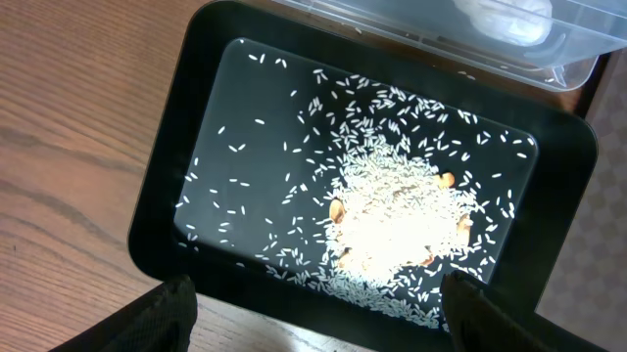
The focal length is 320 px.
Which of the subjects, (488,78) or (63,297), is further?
(63,297)

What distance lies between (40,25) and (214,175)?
175mm

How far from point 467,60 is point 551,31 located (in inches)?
2.08

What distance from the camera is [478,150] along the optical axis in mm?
238

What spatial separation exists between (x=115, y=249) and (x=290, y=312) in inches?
5.96

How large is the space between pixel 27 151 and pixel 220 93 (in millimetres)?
162

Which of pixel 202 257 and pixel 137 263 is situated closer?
pixel 137 263

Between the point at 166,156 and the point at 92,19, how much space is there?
128 millimetres

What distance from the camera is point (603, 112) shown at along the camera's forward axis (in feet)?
0.764

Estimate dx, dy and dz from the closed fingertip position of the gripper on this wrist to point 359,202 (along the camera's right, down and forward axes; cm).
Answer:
(3.3, -1.4, 14.4)

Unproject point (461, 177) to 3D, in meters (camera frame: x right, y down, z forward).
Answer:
(0.110, 0.001, 0.240)

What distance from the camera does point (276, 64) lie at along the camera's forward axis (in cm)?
23.5

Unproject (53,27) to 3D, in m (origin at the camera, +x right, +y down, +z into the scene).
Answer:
(-0.200, -0.114, 0.240)

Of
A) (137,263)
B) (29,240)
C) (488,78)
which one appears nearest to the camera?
(137,263)

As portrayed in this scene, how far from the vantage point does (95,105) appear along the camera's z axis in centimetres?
24.4

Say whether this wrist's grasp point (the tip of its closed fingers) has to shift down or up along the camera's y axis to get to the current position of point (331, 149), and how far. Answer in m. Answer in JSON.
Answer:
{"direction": "up", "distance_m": 0.054}

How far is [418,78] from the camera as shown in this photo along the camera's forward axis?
22.5 cm

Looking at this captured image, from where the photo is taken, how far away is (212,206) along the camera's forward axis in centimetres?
24.5

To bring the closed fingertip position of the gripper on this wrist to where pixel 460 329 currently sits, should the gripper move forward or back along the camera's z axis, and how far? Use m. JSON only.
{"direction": "back", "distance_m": 0.017}

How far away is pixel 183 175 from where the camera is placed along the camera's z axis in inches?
9.56

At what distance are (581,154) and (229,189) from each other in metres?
0.243

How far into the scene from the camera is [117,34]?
0.239m

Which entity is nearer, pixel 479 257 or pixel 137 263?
pixel 137 263

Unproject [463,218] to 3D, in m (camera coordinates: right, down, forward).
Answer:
(0.112, 0.032, 0.240)

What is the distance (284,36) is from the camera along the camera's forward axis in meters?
0.222

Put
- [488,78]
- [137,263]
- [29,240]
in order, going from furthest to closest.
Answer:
[29,240]
[488,78]
[137,263]

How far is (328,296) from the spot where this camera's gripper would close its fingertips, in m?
0.165
